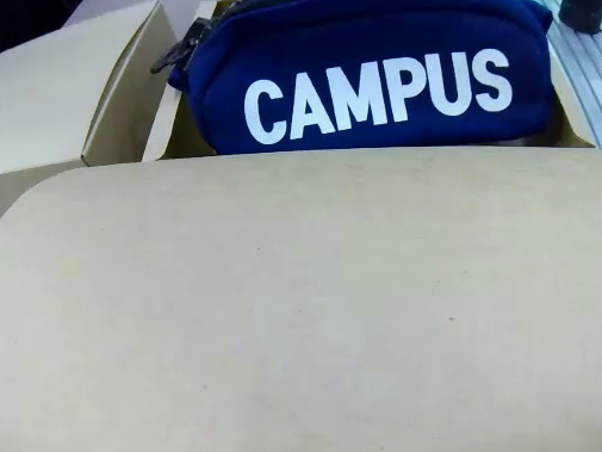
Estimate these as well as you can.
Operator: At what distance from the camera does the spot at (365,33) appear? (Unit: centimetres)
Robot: Roughly 20.9 cm.
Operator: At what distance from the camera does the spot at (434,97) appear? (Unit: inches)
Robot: Roughly 8.4 in.
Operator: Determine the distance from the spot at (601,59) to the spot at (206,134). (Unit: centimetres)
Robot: Roughly 63.2 cm.
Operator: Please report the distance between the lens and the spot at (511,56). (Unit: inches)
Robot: Roughly 7.7 in.
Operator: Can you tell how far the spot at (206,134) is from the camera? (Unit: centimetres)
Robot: Roughly 23.9 cm.
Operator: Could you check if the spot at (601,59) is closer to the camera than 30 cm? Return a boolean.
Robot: False
